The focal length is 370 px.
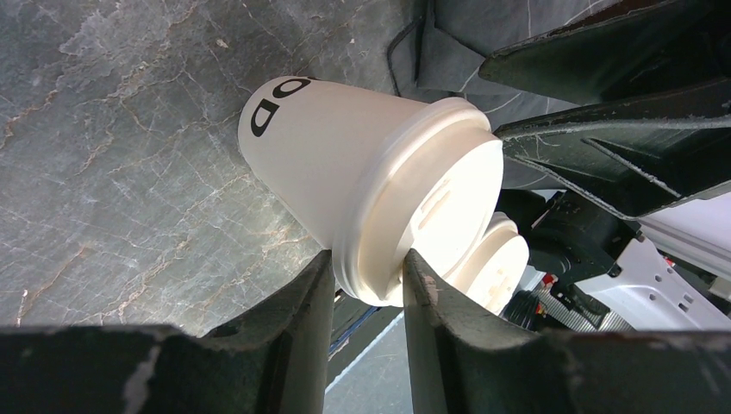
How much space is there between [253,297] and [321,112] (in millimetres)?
165

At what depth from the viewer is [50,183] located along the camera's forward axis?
6.00 inches

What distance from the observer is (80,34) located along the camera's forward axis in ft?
0.452

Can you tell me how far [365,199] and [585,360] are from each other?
0.093m

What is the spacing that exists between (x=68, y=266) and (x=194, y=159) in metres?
0.075

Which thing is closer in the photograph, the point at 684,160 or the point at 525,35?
the point at 684,160

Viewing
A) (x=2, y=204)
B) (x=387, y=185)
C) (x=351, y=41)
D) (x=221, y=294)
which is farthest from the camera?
(x=221, y=294)

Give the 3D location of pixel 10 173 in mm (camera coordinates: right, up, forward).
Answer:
(-139, 13, 142)

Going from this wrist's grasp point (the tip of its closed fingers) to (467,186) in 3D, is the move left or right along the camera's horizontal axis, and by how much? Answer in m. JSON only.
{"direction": "right", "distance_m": 0.038}

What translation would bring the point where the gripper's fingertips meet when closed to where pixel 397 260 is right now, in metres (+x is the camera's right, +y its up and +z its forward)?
(0.011, 0.000, -0.020)

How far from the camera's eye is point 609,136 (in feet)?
0.486

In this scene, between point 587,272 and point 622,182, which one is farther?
point 587,272

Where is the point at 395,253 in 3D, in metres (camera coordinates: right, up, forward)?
(0.008, -0.015, 0.125)

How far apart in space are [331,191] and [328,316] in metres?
0.043

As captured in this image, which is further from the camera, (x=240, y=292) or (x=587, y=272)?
(x=587, y=272)

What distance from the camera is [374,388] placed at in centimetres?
49.6

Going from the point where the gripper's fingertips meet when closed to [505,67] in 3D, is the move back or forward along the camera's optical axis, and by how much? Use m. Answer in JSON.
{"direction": "forward", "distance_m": 0.024}

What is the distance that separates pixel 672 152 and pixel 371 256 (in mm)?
134

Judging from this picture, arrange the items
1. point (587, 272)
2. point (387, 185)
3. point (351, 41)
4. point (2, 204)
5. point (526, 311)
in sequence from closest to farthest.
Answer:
point (387, 185) → point (2, 204) → point (351, 41) → point (587, 272) → point (526, 311)

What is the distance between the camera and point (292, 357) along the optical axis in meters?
0.068

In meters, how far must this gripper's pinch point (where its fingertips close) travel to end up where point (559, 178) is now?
0.096

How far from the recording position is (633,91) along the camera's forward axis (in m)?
0.177

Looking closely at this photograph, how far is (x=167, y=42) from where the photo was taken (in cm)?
15.8

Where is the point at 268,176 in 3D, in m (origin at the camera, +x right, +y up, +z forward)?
(-0.047, 0.015, 0.171)

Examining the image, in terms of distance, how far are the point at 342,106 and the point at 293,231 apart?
0.133m

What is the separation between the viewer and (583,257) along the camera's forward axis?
1.092ft

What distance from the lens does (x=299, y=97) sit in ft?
0.554
